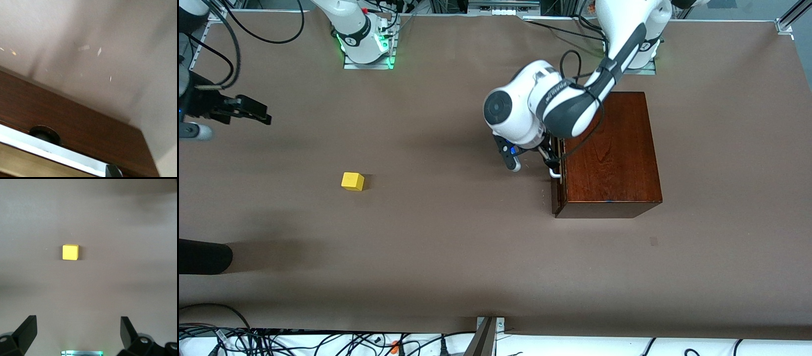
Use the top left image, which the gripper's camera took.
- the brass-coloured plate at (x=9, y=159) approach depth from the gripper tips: 2.6 cm.
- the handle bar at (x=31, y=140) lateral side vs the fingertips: Left.
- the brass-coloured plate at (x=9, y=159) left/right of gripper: Left.
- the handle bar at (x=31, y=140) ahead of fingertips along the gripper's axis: 1.8 cm.
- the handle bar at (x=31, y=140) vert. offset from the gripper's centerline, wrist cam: 1.8 cm up.
